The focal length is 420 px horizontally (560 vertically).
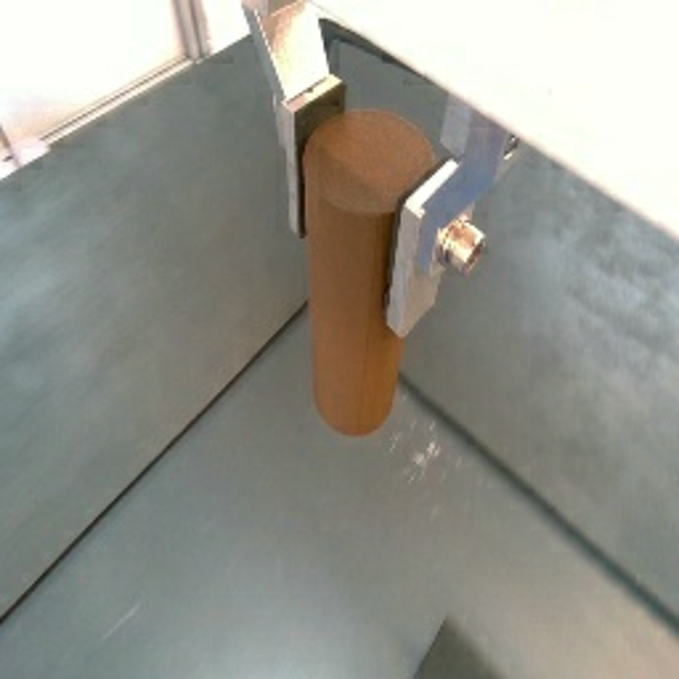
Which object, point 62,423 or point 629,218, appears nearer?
point 629,218

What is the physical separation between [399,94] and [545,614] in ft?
1.222

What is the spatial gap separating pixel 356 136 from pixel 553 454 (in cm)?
29.2

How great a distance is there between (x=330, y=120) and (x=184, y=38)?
0.834 metres

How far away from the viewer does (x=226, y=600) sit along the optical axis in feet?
1.058

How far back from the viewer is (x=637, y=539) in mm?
310

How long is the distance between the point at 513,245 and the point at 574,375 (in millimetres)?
95

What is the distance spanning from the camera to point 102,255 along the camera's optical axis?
1.151ft

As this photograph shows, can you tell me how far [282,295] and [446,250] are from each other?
13.31 inches

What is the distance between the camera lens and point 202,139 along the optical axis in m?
0.396

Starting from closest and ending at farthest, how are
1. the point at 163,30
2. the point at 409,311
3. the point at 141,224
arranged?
1. the point at 409,311
2. the point at 141,224
3. the point at 163,30

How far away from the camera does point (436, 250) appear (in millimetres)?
116

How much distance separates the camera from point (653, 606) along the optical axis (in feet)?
1.009

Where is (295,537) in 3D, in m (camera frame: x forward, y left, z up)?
(0.344, 0.030, -0.121)

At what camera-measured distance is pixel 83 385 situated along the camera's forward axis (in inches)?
13.55

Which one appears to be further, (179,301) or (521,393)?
(179,301)

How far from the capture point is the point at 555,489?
13.32 inches

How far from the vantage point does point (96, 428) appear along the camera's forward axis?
13.77 inches

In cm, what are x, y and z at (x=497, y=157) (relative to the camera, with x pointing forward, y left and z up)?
(9.7, -3.9, 3.3)

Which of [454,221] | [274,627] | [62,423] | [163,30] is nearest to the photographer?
[454,221]

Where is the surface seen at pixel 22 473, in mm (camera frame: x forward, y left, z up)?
(322, 242, -77)

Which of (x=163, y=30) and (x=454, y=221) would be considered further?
(x=163, y=30)

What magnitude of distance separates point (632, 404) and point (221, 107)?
0.407 m
